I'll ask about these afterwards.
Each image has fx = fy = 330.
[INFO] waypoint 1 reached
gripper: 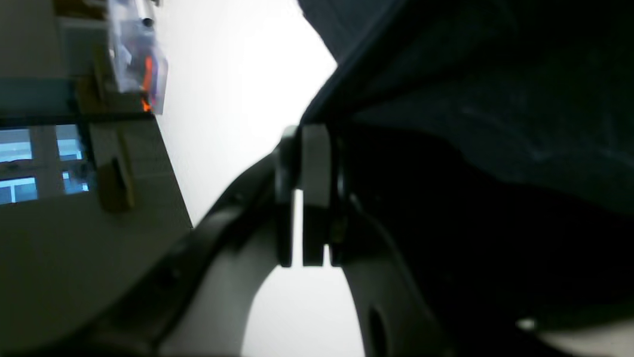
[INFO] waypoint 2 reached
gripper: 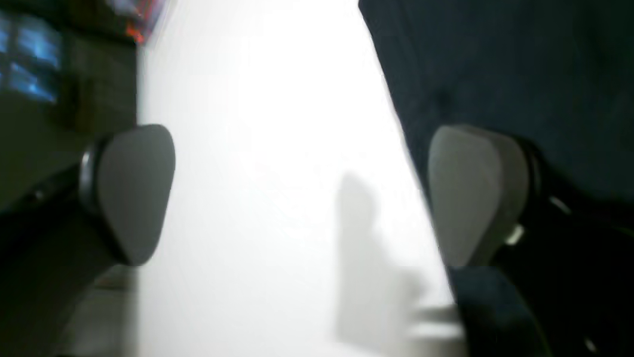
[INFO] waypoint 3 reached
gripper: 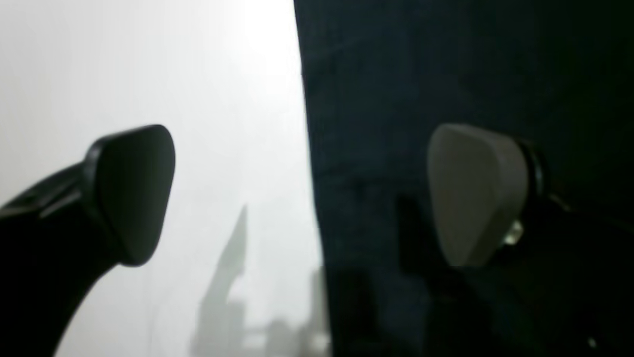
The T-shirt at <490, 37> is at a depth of 21 cm.
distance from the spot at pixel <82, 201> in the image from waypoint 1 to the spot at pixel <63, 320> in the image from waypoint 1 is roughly 62 cm
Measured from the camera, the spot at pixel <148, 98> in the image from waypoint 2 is 55 cm away.
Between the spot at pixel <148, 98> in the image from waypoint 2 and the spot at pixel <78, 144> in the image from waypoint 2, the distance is 142 cm.
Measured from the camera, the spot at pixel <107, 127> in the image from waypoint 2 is 169 cm away.
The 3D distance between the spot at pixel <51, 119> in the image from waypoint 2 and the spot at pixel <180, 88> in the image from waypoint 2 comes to 167 cm.
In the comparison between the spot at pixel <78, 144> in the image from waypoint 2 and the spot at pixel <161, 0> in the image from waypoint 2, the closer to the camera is the spot at pixel <161, 0> in the image from waypoint 2.
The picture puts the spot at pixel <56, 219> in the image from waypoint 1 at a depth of 166 cm.
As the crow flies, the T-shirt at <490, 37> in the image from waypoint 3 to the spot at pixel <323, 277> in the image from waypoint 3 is 19 cm.
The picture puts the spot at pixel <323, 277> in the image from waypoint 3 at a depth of 21 cm.
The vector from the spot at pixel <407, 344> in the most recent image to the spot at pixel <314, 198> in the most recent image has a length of 10 cm.
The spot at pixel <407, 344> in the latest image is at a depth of 19 cm.
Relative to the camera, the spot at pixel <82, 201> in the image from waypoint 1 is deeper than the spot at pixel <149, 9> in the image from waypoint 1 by 120 cm.
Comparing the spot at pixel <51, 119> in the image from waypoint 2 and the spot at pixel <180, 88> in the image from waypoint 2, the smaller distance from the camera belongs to the spot at pixel <180, 88> in the image from waypoint 2.
